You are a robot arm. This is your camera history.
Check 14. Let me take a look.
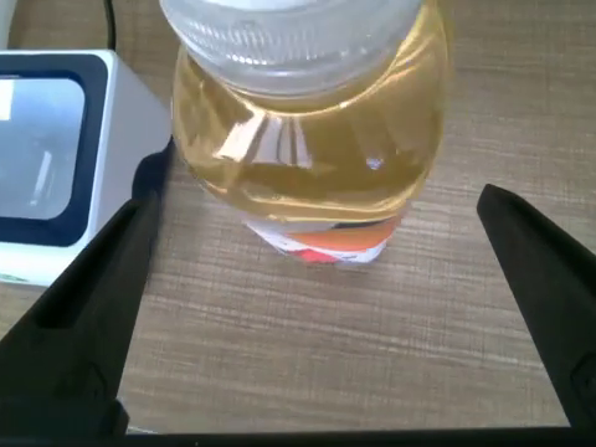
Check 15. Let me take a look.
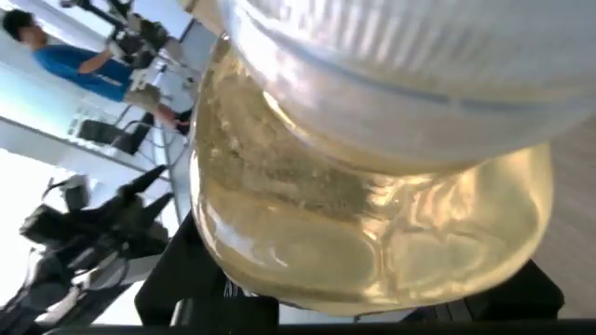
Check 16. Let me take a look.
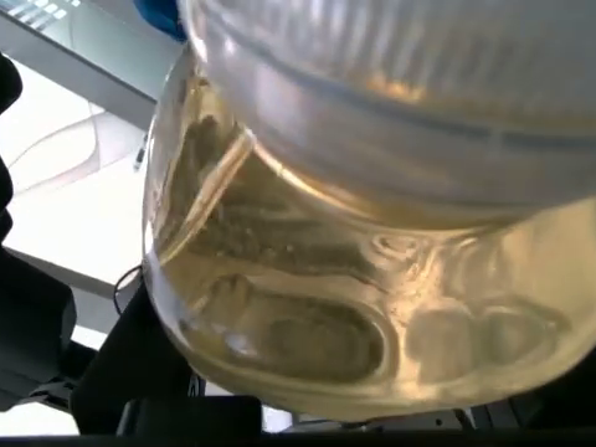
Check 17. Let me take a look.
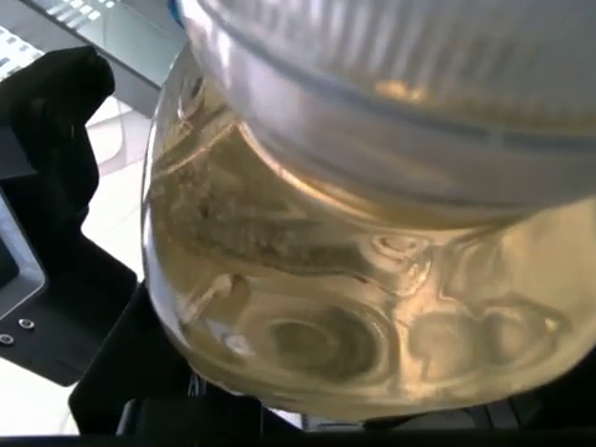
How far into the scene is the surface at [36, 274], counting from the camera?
~17.1 cm
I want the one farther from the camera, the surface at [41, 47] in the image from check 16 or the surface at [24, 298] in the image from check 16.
the surface at [41, 47] in the image from check 16
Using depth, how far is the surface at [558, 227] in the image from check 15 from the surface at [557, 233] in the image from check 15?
~0.6 cm
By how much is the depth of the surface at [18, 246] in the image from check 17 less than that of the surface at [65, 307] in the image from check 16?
3.7 cm
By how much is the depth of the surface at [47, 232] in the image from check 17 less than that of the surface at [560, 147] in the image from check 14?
5.6 cm
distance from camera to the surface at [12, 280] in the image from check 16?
~18.3 cm
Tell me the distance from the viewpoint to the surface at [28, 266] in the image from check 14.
~18.4 cm
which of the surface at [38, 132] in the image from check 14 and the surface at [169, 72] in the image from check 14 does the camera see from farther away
the surface at [169, 72] in the image from check 14
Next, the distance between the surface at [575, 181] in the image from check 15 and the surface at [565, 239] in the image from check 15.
~6.3 cm
